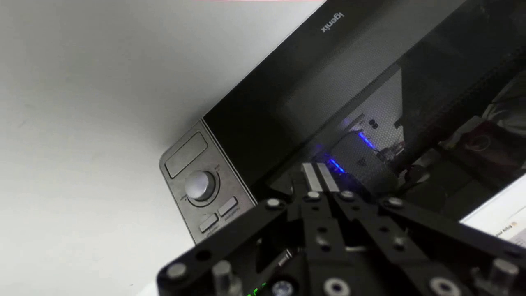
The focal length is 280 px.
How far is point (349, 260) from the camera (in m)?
0.08
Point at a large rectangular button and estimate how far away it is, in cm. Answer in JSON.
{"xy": [231, 204], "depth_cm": 28.2}
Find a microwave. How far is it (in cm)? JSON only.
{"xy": [382, 98], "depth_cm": 25.6}
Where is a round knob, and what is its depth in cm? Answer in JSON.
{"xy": [199, 184], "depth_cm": 29.2}
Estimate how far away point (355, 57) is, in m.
0.28
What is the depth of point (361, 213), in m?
0.11
